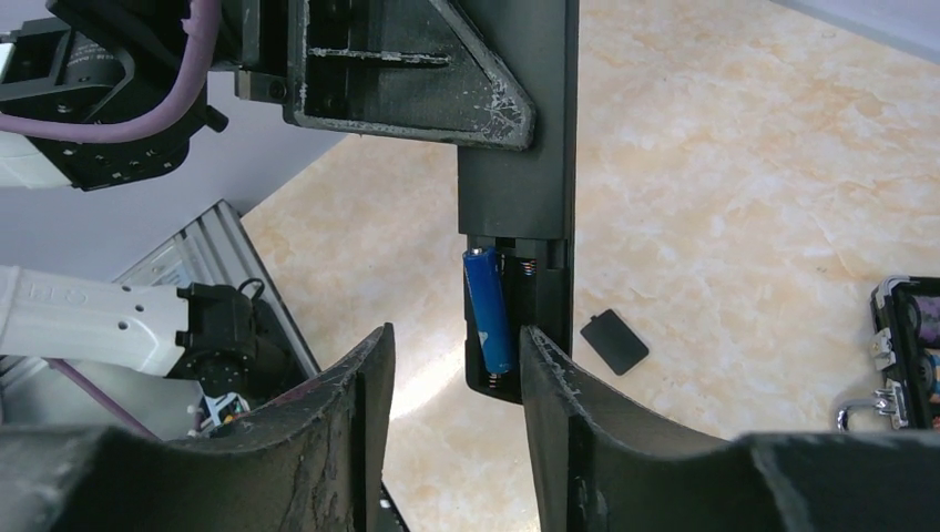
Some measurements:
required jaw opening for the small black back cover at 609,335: 1.4 inches
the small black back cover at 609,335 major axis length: 2.3 inches
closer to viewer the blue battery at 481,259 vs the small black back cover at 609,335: The blue battery
